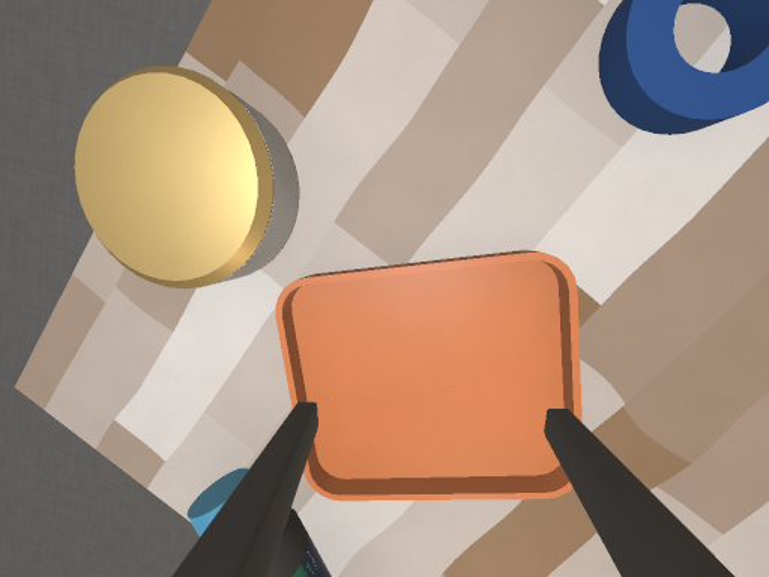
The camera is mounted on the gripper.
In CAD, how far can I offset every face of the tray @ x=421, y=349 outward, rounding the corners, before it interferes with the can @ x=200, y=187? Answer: ~1.5 centimetres
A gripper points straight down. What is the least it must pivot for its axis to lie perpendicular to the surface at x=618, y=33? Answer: ~90°
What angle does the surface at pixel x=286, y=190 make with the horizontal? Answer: ~90°
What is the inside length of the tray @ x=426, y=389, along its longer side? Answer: ~12.5 centimetres
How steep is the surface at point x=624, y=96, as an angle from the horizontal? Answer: ~90°
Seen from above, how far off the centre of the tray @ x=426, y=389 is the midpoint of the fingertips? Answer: ~0.5 centimetres
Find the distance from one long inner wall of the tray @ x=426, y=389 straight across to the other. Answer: ~10.7 centimetres
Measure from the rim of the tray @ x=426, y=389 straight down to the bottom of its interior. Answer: ~1.1 centimetres
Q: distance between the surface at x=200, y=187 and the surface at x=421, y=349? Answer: ~11.6 centimetres
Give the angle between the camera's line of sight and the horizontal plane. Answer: ~78°
